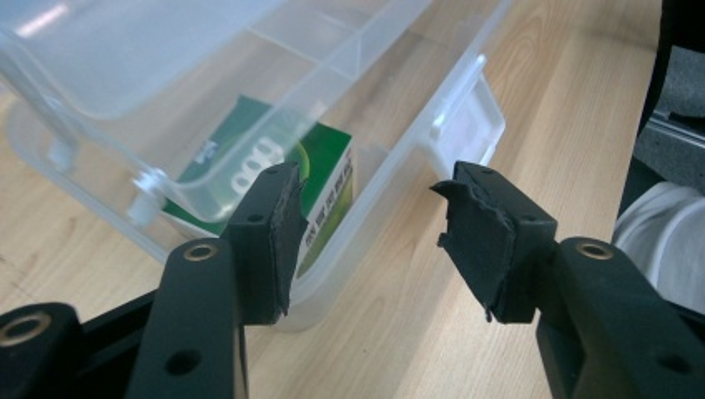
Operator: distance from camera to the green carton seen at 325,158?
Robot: The green carton seen at 325,158 sits about 20.5 centimetres away.
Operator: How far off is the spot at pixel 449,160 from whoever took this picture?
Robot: Estimated at 21.5 centimetres.
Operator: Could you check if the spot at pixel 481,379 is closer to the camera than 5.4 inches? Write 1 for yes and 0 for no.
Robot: 0
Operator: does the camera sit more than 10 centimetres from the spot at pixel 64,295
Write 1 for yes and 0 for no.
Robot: 1
